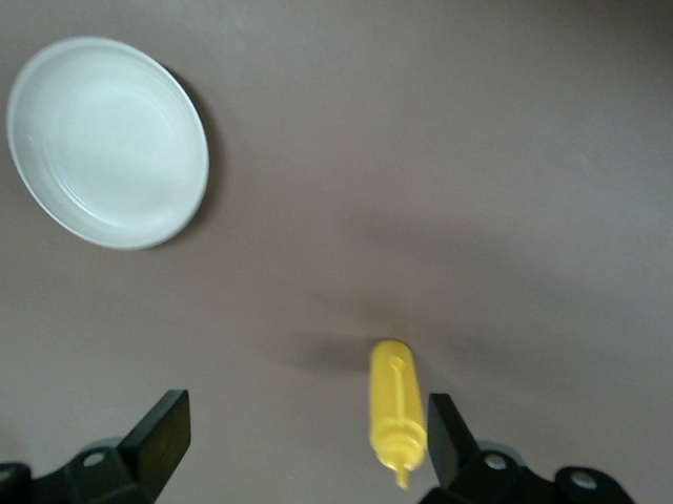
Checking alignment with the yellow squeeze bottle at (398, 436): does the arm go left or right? Right.
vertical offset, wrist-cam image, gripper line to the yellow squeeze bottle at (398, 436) 10.9 cm down.
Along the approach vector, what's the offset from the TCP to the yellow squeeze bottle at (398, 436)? 15.6 cm.
